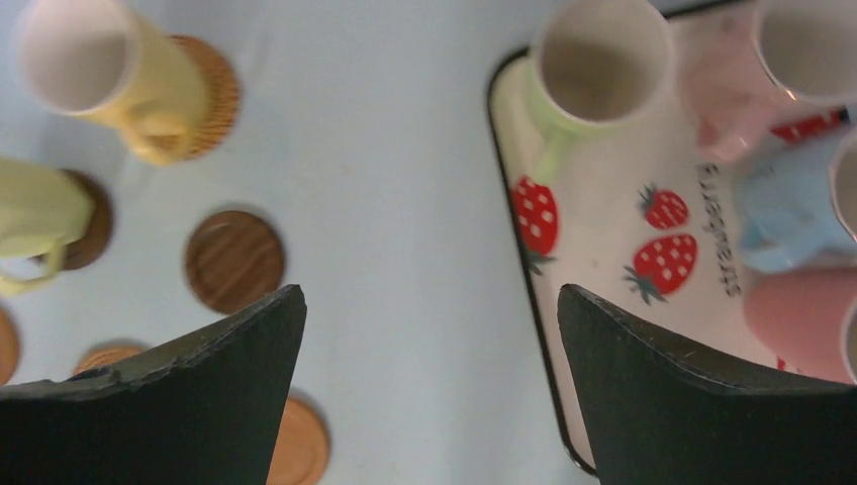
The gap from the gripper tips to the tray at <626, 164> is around 0.271 m.
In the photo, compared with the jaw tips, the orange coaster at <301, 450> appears lower.
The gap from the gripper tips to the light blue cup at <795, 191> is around 0.258 m.
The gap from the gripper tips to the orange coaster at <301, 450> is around 0.292 m.
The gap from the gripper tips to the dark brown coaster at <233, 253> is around 0.280 m.
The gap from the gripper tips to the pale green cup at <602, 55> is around 0.248 m.
